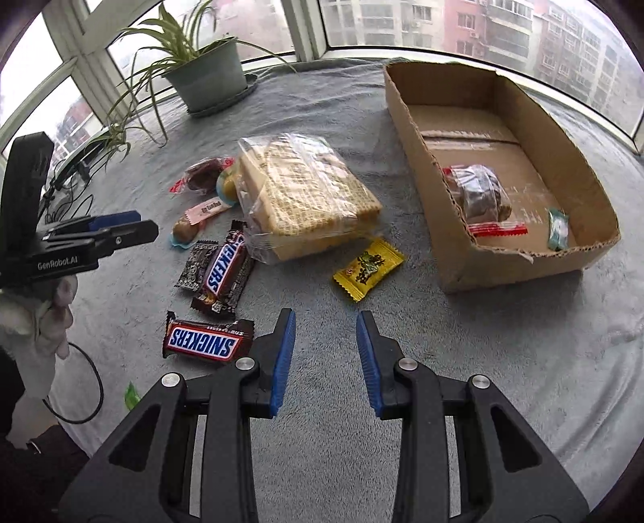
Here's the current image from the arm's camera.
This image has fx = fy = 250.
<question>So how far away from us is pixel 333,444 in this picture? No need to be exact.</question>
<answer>around 12 cm</answer>
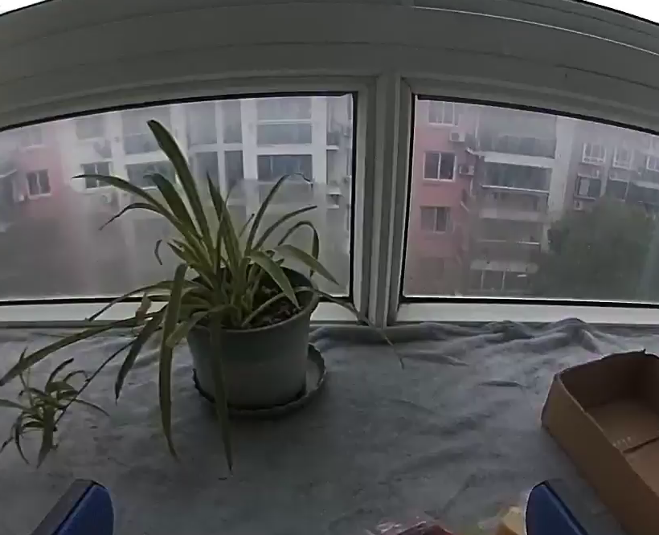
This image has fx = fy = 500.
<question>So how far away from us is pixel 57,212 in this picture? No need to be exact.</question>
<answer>around 63 cm</answer>
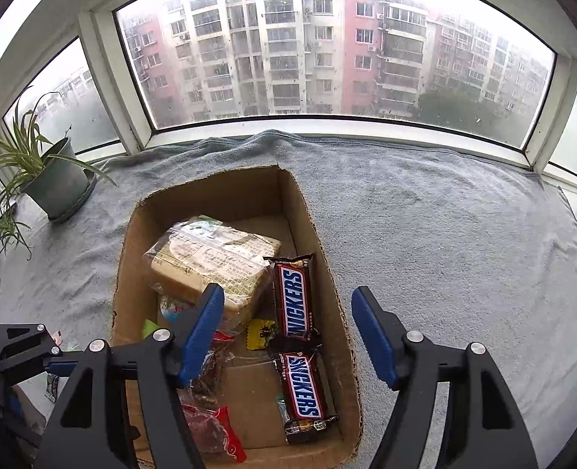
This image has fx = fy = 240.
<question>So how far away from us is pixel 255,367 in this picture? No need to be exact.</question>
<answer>around 17 cm</answer>
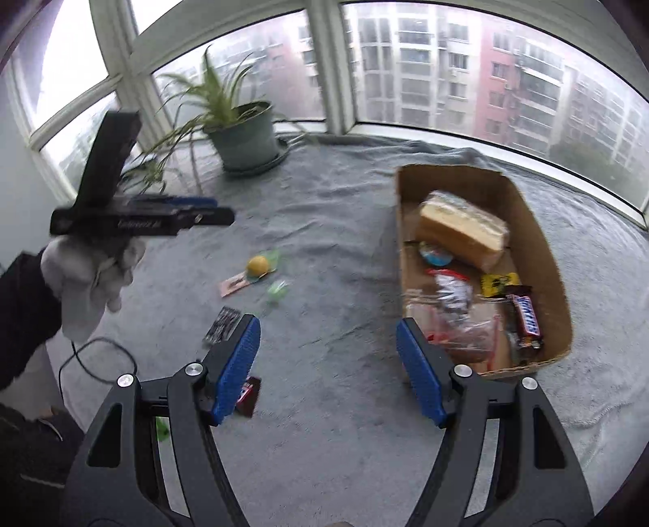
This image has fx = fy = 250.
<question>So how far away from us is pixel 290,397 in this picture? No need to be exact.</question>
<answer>around 21 cm</answer>
